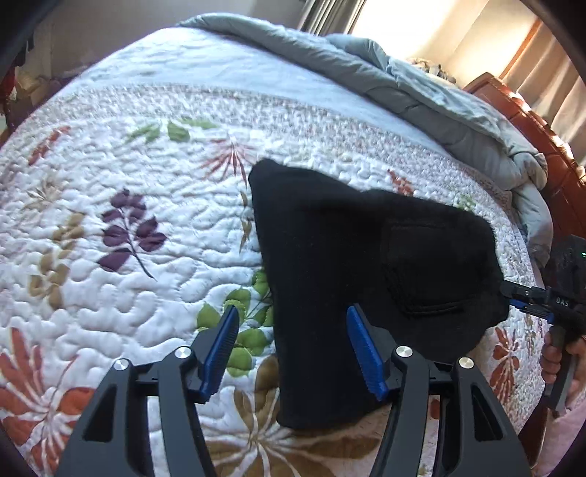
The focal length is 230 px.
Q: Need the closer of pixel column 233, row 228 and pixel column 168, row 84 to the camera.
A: Pixel column 233, row 228.
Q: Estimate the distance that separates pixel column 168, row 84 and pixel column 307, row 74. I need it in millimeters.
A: Approximately 471 mm.
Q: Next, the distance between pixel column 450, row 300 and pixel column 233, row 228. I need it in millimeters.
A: Approximately 221 mm.
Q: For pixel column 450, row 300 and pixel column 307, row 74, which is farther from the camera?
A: Pixel column 307, row 74.
